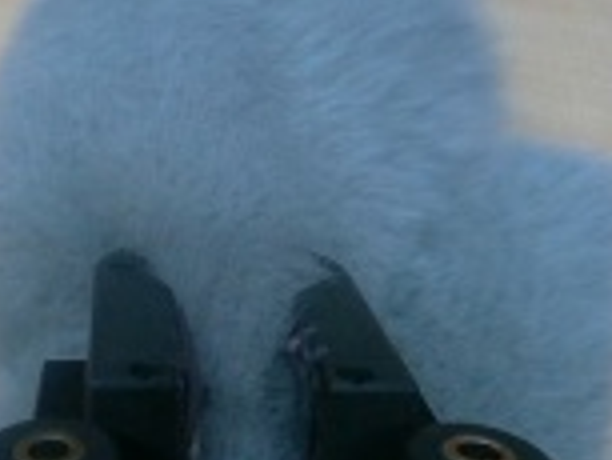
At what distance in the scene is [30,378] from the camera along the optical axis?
0.127m

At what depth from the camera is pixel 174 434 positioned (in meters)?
0.075

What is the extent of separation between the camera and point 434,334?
0.122 metres

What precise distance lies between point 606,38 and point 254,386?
0.147 metres

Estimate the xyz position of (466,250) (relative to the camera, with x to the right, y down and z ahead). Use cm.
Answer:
(2.2, 0.3, 13.5)

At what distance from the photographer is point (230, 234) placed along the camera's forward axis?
107mm

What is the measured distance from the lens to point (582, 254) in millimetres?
155

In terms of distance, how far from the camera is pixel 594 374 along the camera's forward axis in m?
0.144

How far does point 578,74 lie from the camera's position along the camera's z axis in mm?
201

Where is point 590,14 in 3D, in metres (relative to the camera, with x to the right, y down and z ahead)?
(0.061, -0.048, 0.213)

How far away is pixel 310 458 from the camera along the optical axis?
0.268 feet

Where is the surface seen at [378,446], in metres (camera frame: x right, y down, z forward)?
(0.006, 0.019, 0.079)

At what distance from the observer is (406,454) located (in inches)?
2.89
